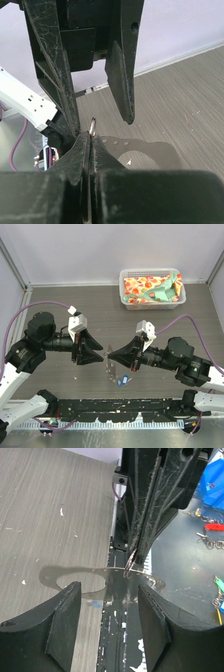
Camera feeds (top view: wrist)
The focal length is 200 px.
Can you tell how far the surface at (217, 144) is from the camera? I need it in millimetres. approx. 511 mm
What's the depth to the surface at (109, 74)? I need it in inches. approx. 8 in
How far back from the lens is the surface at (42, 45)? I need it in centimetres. approx. 14 cm
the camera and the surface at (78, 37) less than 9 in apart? yes
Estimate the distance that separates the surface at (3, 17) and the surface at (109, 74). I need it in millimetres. approx. 545 mm
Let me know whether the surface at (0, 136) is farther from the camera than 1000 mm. no
